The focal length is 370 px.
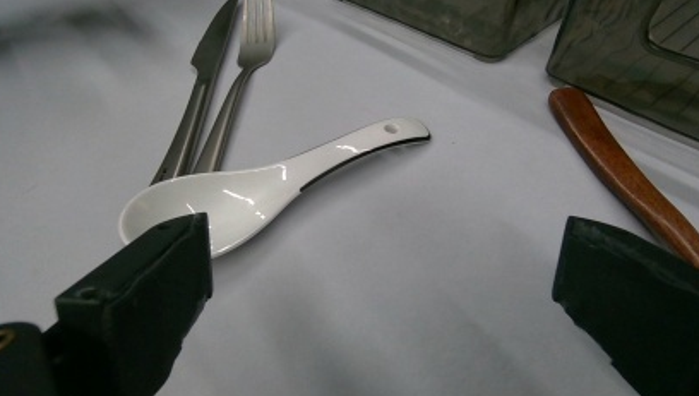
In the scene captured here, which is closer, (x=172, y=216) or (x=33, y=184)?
(x=172, y=216)

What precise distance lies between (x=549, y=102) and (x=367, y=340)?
142 millimetres

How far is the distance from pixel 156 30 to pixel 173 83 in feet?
0.28

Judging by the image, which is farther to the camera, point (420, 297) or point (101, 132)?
point (101, 132)

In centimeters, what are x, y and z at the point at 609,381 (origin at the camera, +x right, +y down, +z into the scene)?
(7.4, 5.2, 10.6)

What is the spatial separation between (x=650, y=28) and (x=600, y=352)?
125 mm

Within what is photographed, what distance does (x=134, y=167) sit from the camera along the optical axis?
0.19 metres

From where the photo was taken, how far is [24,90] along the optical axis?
25.1 cm

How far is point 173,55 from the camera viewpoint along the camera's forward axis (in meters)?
0.26

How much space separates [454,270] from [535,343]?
33mm

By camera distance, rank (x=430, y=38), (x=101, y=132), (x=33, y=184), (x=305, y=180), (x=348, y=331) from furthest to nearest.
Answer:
(x=430, y=38)
(x=101, y=132)
(x=33, y=184)
(x=305, y=180)
(x=348, y=331)

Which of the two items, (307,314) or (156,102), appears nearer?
(307,314)

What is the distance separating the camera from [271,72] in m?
0.23

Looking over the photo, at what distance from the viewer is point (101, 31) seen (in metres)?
0.29

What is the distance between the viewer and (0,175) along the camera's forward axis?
19.5 cm

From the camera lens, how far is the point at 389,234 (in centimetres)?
14.6

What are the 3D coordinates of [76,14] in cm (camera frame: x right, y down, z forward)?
(-24.1, -16.2, 32.3)

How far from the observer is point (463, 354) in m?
0.12

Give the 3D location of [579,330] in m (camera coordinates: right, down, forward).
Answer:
(0.071, 0.041, 0.116)

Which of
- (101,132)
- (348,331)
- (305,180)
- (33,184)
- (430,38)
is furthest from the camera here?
(430,38)

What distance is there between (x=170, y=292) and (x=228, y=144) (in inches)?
5.23

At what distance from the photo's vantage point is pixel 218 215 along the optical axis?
146 mm

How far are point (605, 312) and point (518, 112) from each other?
127 millimetres
